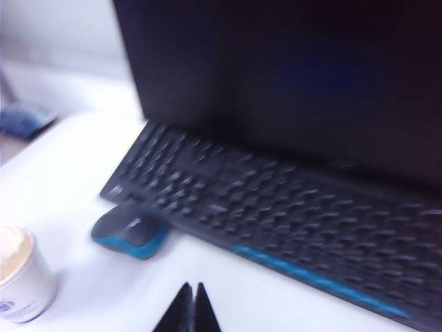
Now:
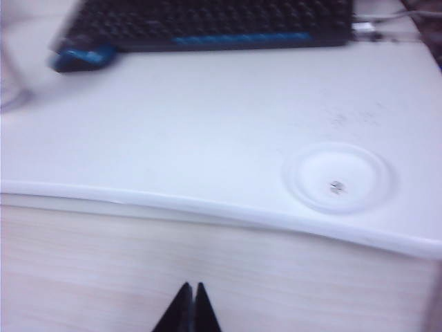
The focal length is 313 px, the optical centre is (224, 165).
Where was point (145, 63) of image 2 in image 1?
[200, 263]
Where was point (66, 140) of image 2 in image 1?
out of view
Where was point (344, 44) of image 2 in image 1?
out of view
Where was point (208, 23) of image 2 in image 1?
[283, 239]
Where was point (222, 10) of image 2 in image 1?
[303, 224]
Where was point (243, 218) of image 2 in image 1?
out of view
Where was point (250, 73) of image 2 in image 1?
out of view
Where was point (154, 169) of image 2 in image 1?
out of view
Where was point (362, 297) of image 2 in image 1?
out of view
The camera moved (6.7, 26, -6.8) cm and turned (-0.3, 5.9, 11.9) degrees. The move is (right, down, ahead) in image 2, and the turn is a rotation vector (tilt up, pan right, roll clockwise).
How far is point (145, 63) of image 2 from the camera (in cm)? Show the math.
Same point in image 1: (200, 263)
Lens distortion: small
With the camera's turn undone = (200, 263) rotated by (0.3, -5.9, -11.9) degrees = (188, 268)
Disparity in y = 268 - 63 = 205 px
Pixels from centre = 268 - 165 = 103 px
Depth = (focal length · move down - pixels from centre · move ahead) / disparity = (313 · 26 - 103 · (-6.8)) / 205 = (8138 - (-700.4)) / 205 = 8838.4 / 205 = 43.1 cm
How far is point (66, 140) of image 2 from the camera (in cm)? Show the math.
Same point in image 1: out of view, so can't triangulate
Estimated depth ≈ 32.5 cm
